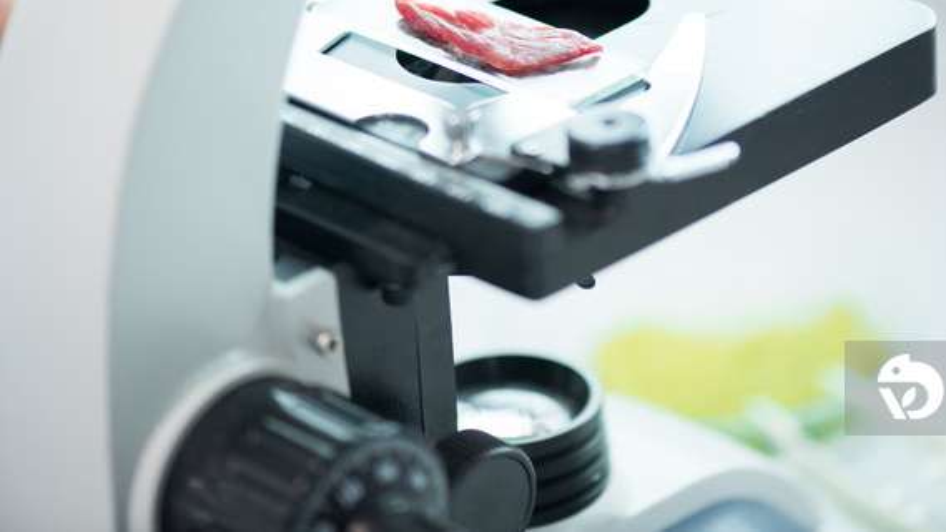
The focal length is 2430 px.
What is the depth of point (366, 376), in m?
0.462
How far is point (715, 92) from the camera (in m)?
0.496
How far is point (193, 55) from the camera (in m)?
0.419
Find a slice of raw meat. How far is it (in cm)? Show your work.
Position in the image: (491, 34)
Edges: (396, 7), (597, 52)
Size in pixels = √((597 - 396)² + (52 - 7)²) = 206 px
Actual size ≈ 4.3 cm
Depth = focal length × actual size / size in pixels = 2430 × 4.3 / 206 = 50.7 cm
